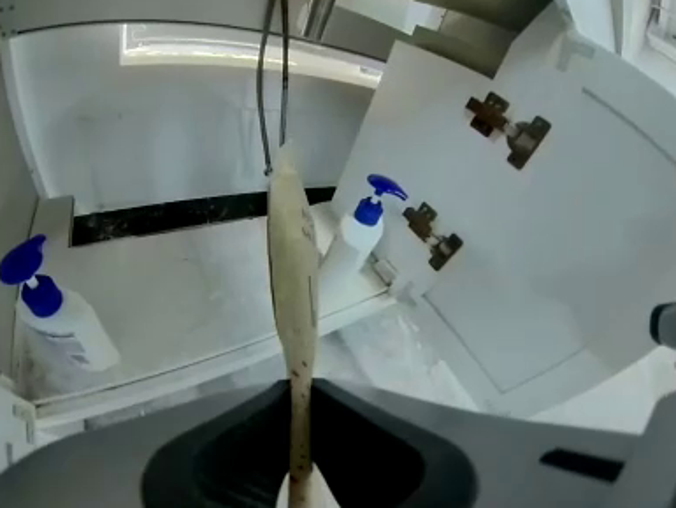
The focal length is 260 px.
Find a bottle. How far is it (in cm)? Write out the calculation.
Position in the image: (360, 231)
Endpoints: (339, 222), (376, 245)
Span in the image = sqrt((376 - 339)^2 + (245 - 222)^2) = 44 px
Physical span ≈ 5.1 cm
Depth = focal length * physical span / span in the image = 260 * 5.1 / 44 = 30.1 cm
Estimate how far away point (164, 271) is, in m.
0.36
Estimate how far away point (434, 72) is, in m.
0.31
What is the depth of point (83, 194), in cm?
48.3
